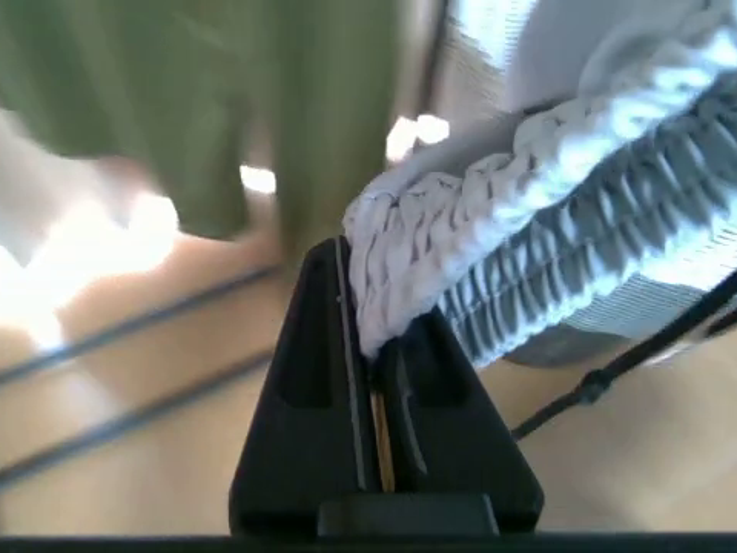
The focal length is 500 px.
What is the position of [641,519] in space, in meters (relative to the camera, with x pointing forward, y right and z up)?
(0.779, 0.401, -0.362)

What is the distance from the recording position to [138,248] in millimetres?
922

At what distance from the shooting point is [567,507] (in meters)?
0.774

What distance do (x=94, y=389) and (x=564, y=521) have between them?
75.9cm

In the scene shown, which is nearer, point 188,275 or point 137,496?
point 137,496

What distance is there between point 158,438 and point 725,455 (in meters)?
0.894

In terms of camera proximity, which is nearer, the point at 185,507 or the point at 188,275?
the point at 185,507

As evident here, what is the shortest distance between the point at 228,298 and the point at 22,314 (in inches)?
14.62

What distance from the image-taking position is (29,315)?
835 mm

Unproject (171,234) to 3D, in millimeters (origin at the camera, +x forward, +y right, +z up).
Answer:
(958, -394, 85)

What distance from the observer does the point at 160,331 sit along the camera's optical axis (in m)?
0.845

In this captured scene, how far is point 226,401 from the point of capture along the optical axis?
0.792 metres

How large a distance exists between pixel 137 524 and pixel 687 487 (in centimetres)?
82.6

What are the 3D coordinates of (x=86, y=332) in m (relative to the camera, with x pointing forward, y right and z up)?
(0.830, -0.497, -0.099)

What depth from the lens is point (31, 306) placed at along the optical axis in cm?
84.3

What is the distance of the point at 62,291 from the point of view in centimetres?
86.5

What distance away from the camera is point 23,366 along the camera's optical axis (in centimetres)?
78.4

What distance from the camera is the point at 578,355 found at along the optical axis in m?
0.821

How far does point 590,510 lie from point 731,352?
396 mm

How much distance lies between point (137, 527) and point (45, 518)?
0.442 ft
